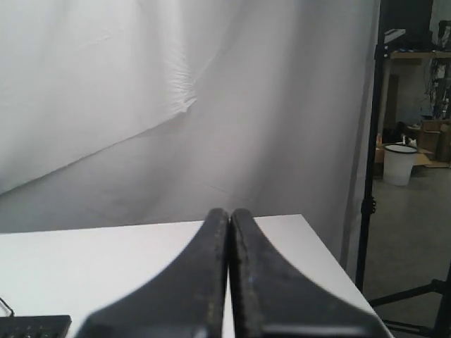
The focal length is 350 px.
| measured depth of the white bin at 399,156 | 316.1cm. |
